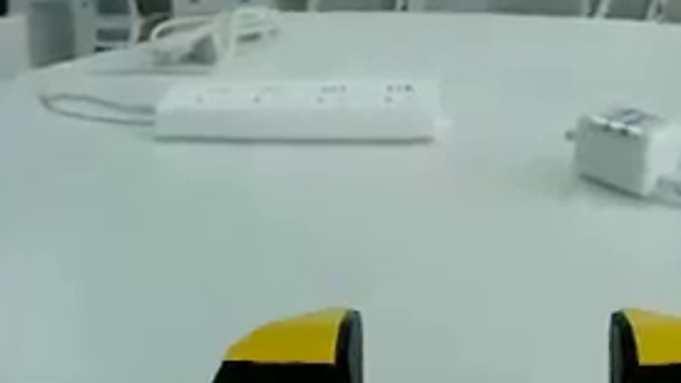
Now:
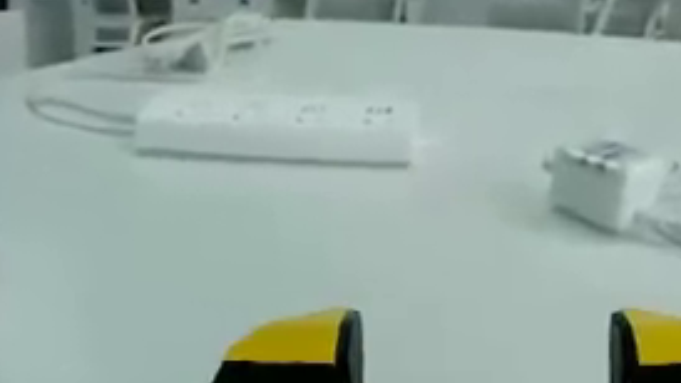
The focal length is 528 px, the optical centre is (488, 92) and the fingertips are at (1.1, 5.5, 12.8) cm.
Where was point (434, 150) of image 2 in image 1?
[451, 129]
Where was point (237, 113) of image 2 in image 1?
[257, 96]
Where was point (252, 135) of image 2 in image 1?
[272, 117]
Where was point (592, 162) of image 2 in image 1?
[616, 128]
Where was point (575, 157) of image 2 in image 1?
[599, 124]
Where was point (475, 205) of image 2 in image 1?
[495, 178]
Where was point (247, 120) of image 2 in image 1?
[267, 103]
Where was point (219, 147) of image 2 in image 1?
[240, 131]
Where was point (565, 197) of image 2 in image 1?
[589, 165]
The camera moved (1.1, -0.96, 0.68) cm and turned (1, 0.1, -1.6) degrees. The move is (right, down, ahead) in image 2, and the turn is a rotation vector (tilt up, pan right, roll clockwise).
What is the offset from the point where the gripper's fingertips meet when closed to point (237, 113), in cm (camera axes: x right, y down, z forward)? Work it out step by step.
Match in image 1: (257, 96)
Lens distortion: too large to triangulate
Depth by eye ~ 31.8 cm
Right of the camera ~ -16.5 cm
Down from the camera ~ 1.4 cm
From the fingertips = (right, down, depth) - fingertips = (-16.5, 1.4, 31.8) - (1.1, 5.5, 12.8) = (-17.6, -4.1, 19.0) cm
Would the fingertips close on that exact spot? no
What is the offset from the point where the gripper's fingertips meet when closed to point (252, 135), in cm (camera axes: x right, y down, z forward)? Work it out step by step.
Match in image 1: (272, 117)
Lens distortion: too large to triangulate
Depth by eye ~ 30.6 cm
Right of the camera ~ -14.8 cm
Down from the camera ~ 2.7 cm
From the fingertips = (right, down, depth) - fingertips = (-14.8, 2.7, 30.6) - (1.1, 5.5, 12.8) = (-15.9, -2.8, 17.8) cm
Would the fingertips close on that exact spot? no
